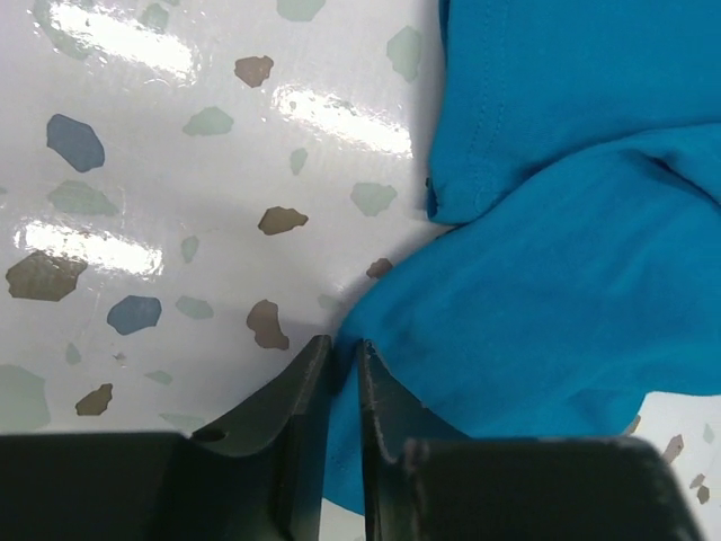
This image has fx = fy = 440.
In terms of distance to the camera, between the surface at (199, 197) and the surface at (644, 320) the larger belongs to the surface at (644, 320).
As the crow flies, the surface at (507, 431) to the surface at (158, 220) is 0.139 m.
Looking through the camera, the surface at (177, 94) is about 0.123 m away.
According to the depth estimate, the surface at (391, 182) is 0.146 m from the camera.
